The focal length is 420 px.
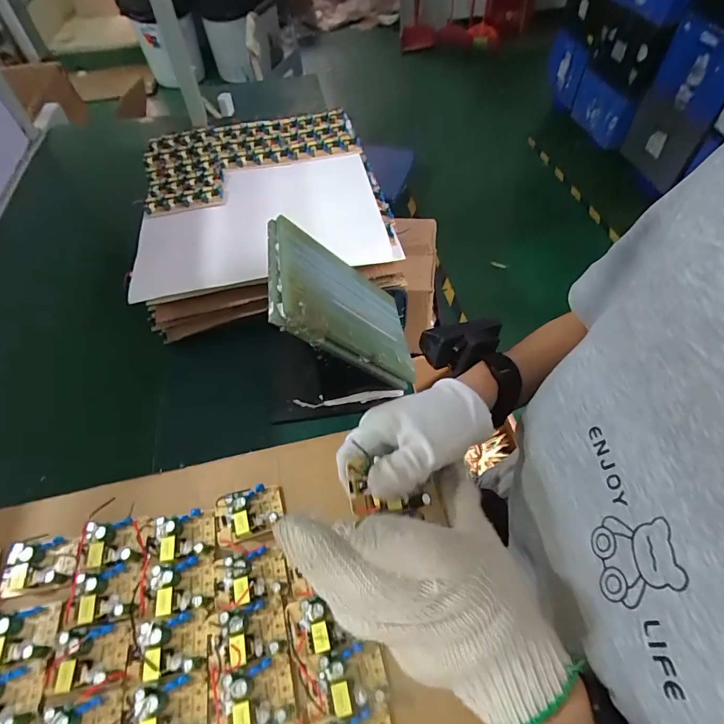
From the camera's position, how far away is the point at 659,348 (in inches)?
8.41

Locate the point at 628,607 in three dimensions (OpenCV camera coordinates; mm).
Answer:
(132, 122, 205)

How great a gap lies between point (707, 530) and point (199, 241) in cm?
84.2

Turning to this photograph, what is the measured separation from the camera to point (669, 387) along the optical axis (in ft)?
0.683

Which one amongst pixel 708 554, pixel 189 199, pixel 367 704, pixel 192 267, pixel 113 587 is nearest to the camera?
pixel 708 554

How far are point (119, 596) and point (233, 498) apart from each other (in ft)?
0.326

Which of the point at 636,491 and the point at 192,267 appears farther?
the point at 192,267

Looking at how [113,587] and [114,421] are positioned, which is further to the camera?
[114,421]

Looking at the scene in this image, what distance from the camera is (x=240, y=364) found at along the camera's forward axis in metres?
0.722

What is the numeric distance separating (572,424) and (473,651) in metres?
0.141

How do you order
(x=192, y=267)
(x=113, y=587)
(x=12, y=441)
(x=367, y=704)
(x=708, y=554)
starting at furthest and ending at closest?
1. (x=192, y=267)
2. (x=12, y=441)
3. (x=113, y=587)
4. (x=367, y=704)
5. (x=708, y=554)

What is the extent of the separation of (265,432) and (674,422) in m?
0.675

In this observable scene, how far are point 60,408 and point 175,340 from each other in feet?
0.686

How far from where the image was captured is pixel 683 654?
179mm

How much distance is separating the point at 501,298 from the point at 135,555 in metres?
2.282

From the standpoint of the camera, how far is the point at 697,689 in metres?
0.171

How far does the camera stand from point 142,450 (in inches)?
28.54

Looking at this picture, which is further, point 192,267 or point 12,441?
point 192,267

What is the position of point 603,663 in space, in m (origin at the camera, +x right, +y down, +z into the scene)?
(0.125, 0.156, 0.214)

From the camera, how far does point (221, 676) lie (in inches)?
10.36

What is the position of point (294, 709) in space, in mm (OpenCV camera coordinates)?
(-43, 217, 259)

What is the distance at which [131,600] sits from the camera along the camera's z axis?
0.976ft

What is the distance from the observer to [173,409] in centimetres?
72.4
